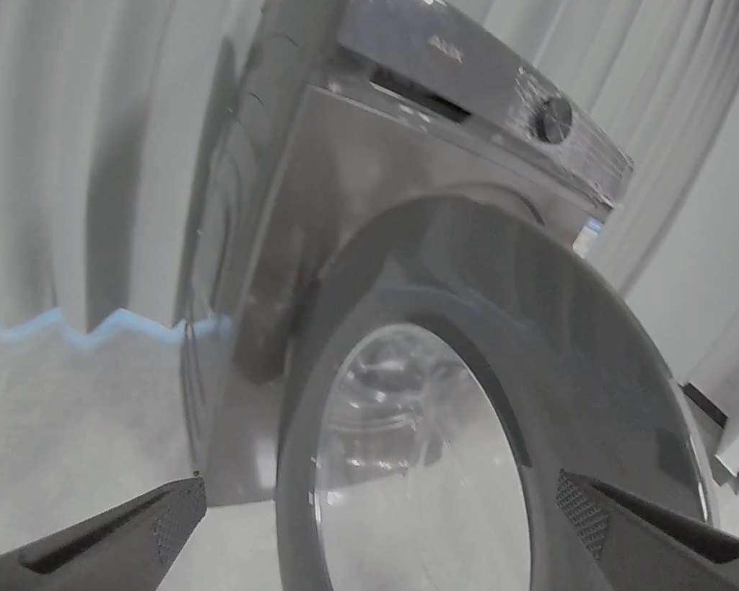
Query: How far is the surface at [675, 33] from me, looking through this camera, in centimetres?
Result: 109.8 cm
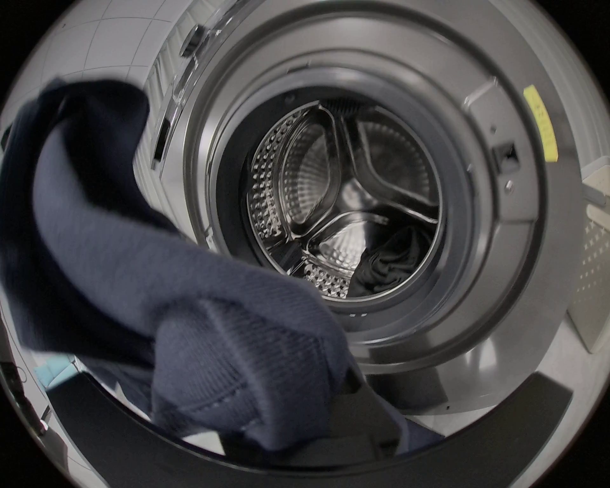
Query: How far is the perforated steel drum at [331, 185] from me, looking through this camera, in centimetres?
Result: 42.9 cm
